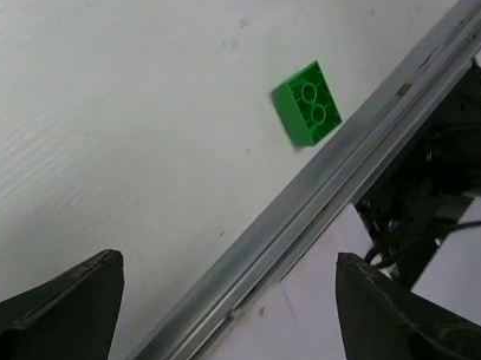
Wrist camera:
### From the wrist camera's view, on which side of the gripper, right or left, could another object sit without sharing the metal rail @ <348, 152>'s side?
Left

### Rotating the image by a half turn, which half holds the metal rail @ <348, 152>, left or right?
Left

